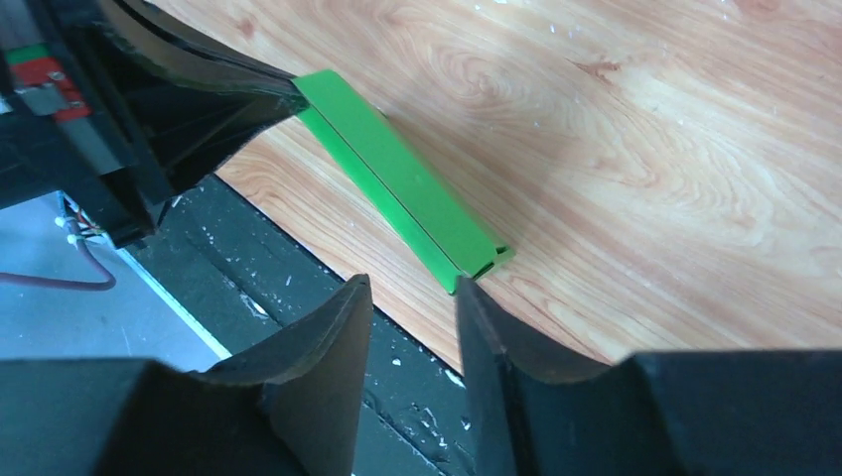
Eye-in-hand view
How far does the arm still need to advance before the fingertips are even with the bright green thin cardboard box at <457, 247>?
2.9 centimeters.

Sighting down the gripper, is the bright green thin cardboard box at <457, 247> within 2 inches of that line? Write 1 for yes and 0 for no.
1

